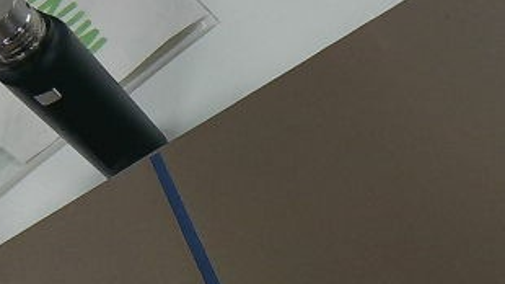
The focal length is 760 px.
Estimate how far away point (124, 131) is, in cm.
71.1
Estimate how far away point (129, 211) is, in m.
0.62
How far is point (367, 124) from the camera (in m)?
0.59
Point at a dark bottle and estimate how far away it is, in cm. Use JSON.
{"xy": [36, 56], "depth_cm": 61.7}
